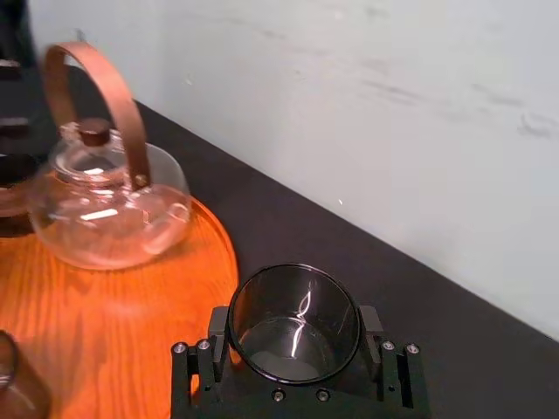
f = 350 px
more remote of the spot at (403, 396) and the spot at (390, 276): the spot at (390, 276)
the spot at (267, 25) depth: 0.378 m
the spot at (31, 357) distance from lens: 0.257 m
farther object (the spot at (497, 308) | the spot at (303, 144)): the spot at (303, 144)
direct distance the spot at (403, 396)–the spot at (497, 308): 0.252 m
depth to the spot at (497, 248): 0.317 m
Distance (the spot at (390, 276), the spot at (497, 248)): 0.101 m
